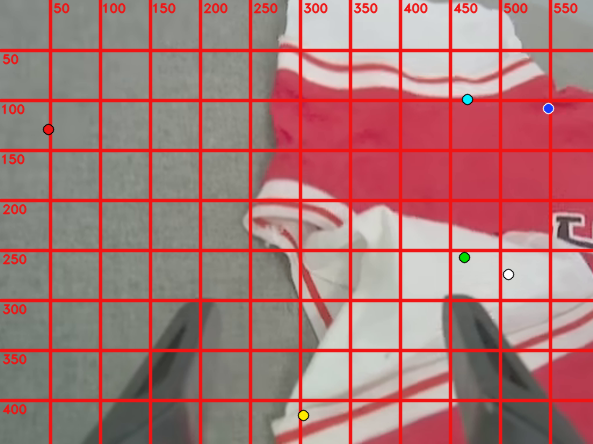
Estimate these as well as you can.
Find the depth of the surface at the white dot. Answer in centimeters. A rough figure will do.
I'd say 20 cm.
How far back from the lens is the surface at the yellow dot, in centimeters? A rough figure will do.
19 cm, roughly.
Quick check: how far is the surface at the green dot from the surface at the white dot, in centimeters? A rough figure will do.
It's about 2 cm.
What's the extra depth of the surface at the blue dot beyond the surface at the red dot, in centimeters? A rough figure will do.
Roughly 10 cm.
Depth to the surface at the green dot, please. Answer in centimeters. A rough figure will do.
Estimated at 20 cm.
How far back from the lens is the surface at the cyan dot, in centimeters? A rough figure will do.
It's 30 cm away.
